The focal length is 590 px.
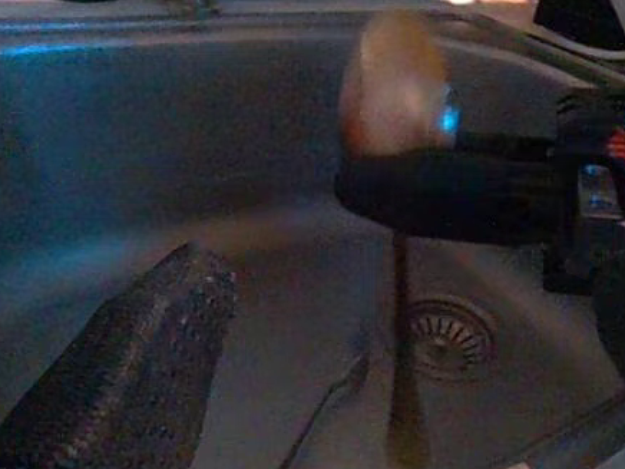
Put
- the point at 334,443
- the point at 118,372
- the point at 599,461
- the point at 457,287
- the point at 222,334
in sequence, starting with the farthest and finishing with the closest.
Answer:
the point at 457,287 → the point at 334,443 → the point at 599,461 → the point at 222,334 → the point at 118,372

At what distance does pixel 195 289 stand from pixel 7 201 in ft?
1.10

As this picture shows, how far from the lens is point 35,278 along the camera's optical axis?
15.56 inches

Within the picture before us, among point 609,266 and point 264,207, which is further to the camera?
point 264,207

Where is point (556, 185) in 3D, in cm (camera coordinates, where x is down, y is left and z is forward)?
(-1.3, -6.4, 14.6)

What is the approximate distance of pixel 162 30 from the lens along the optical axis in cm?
39.7

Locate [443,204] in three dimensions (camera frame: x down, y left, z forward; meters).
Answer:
(-0.009, -0.037, 0.162)

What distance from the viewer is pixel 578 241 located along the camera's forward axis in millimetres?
137

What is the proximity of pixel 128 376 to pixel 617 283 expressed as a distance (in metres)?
0.08

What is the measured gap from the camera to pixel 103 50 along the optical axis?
37.7cm

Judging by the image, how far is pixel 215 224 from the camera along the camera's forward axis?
18.51 inches

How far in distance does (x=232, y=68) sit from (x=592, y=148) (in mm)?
324

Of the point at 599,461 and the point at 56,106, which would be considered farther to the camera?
the point at 56,106

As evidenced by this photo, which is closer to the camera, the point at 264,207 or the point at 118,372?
the point at 118,372

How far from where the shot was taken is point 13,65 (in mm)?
352

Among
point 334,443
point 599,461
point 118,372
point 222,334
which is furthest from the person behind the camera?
point 334,443

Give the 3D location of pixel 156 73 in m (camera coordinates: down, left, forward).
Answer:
(-0.109, 0.105, 0.399)

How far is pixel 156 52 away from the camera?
39.3 centimetres

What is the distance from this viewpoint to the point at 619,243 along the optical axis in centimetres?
13.2

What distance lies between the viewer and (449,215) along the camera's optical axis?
163mm

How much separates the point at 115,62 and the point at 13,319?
0.573 ft

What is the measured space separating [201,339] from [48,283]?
13.82 inches

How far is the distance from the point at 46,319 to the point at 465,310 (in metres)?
0.30
